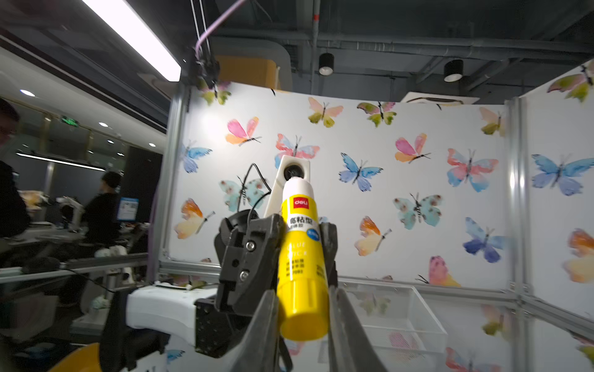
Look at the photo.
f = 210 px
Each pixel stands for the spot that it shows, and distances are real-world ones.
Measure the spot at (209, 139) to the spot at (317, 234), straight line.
63.6 cm

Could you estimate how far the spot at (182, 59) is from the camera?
I'd say 58.4 cm.

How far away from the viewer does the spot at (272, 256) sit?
11.7 cm, roughly.

